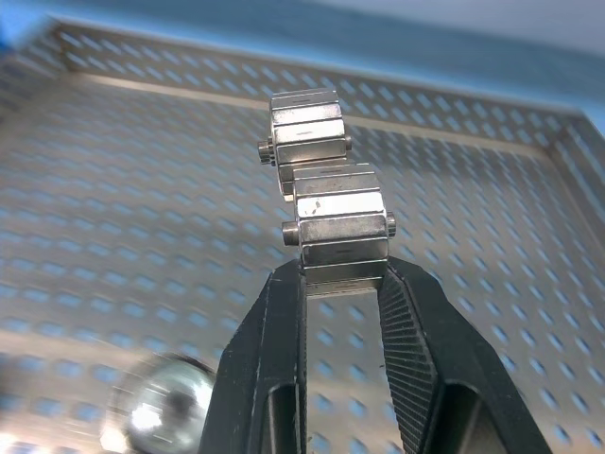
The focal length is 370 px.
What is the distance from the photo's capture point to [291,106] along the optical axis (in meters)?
0.117

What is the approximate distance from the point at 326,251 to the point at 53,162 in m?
0.248

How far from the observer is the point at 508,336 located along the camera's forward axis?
22.6 cm

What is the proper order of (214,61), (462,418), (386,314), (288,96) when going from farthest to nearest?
1. (214,61)
2. (288,96)
3. (386,314)
4. (462,418)

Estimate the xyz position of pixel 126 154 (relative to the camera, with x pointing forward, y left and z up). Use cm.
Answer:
(27.6, 12.8, 5.5)

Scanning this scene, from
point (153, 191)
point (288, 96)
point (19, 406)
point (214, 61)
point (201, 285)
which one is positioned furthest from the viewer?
point (214, 61)

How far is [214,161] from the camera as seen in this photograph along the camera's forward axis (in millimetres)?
284

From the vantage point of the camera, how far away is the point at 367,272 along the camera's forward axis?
9.5 centimetres

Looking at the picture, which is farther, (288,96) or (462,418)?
(288,96)

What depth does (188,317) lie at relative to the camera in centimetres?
19.5

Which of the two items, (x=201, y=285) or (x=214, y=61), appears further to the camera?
(x=214, y=61)

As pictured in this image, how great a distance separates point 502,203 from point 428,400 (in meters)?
0.284

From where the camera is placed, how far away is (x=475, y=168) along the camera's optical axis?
0.323 metres

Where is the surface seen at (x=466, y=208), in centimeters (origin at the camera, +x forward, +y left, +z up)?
(29.1, -13.1, 1.6)

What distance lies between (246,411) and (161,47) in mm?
331

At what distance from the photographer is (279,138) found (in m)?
0.114

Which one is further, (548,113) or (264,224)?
(548,113)

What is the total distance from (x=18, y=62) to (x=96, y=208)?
0.485ft

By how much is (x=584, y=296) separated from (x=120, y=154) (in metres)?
0.343

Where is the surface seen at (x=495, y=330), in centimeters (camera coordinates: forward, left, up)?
(22.7, -12.1, -6.2)

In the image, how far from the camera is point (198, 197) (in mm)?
257

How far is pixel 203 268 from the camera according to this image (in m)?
0.218

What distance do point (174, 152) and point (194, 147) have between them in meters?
0.016
